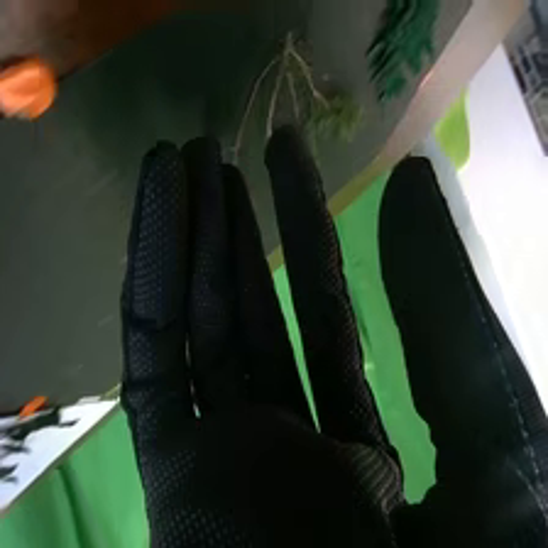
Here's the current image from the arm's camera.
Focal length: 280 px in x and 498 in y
Which lies at a shorter distance from the camera: the surface at (x=101, y=182) or the surface at (x=28, y=375)?
The surface at (x=101, y=182).
What's the z-distance of the surface at (x=81, y=478) from the camera? (in m)
1.173 meters.
Between the surface at (x=18, y=135) and the surface at (x=55, y=341), which is nearer the lens?
The surface at (x=18, y=135).
The surface at (x=50, y=74) closer than 0.2 meters to the lens?
Yep.
